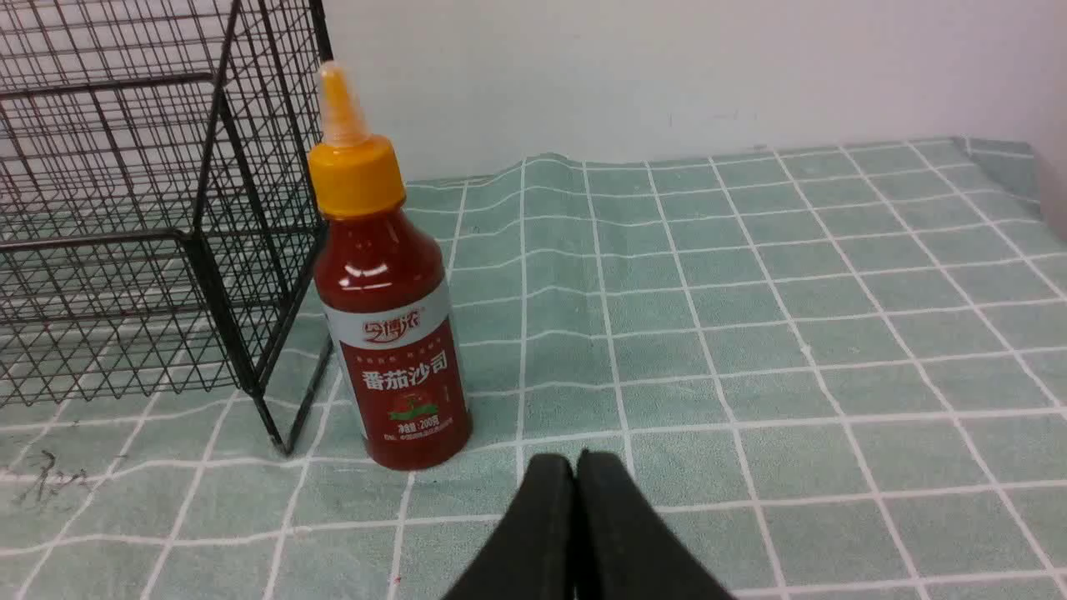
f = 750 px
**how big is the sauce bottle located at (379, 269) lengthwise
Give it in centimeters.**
Roughly 17.0 cm.

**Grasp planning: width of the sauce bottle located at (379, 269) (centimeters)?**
I'd say 4.9 cm.

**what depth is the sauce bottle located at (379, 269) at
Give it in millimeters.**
The depth is 284 mm.

